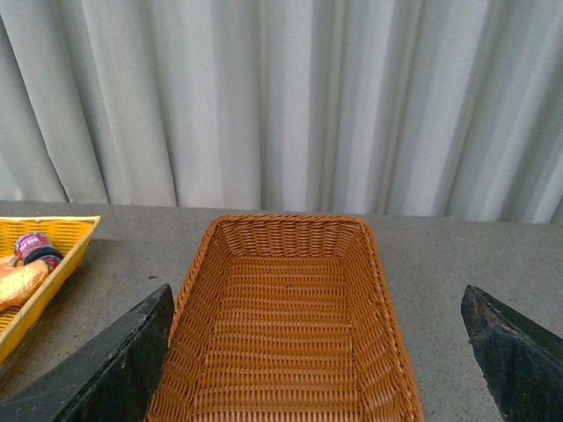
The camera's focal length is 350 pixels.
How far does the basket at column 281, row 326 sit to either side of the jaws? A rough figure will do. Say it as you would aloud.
One centimetre left.
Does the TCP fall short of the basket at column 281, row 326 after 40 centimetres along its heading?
No.
